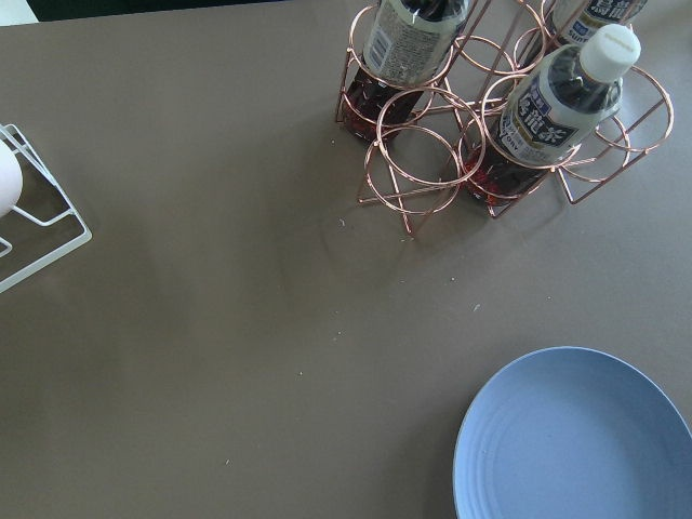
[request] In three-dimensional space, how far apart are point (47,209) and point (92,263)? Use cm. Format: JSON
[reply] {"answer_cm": 6.6}
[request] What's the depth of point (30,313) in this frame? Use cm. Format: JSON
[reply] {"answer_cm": 42.0}
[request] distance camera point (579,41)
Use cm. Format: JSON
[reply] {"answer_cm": 43.0}
